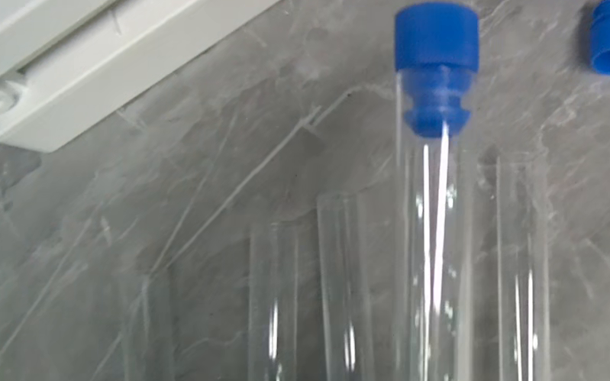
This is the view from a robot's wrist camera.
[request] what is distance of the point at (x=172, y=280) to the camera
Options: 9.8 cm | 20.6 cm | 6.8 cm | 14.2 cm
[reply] 20.6 cm
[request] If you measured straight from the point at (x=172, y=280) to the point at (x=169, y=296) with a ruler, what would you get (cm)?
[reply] 0.5 cm
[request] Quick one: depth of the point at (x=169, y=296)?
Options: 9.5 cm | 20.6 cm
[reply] 20.6 cm
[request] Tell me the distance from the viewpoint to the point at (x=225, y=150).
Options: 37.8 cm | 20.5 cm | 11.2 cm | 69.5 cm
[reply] 20.5 cm
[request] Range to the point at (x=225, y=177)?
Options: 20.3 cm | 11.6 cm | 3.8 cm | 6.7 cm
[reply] 20.3 cm
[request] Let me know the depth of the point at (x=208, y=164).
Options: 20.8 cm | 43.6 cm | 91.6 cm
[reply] 20.8 cm
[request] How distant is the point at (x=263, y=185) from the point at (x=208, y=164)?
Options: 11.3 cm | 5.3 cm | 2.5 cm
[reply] 2.5 cm
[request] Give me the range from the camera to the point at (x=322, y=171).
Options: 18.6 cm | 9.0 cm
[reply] 18.6 cm
